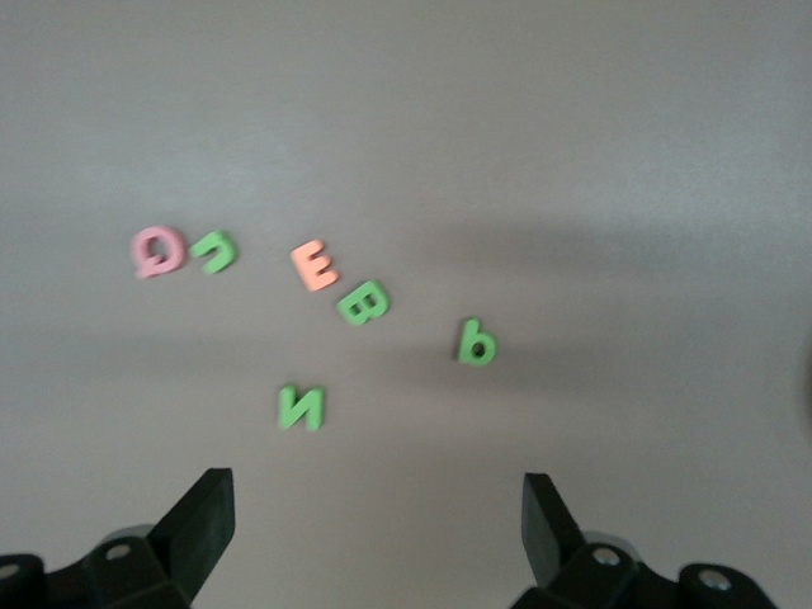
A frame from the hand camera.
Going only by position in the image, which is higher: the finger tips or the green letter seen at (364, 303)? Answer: the green letter seen at (364, 303)
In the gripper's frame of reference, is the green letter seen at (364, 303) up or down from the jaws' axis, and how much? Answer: up 2.0 in
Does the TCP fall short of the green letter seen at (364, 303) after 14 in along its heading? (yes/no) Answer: no
